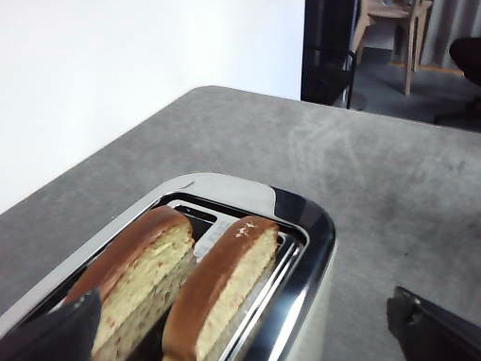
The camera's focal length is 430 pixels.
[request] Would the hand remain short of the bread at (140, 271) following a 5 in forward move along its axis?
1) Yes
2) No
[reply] 2) No
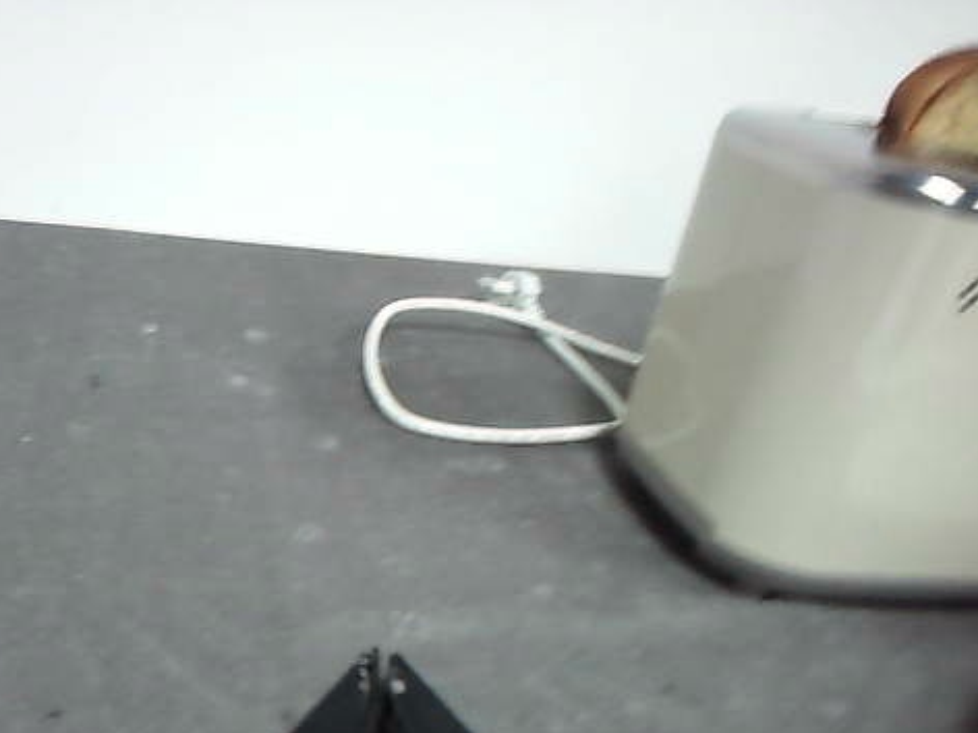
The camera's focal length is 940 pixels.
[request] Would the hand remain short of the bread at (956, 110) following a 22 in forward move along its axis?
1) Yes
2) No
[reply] 2) No
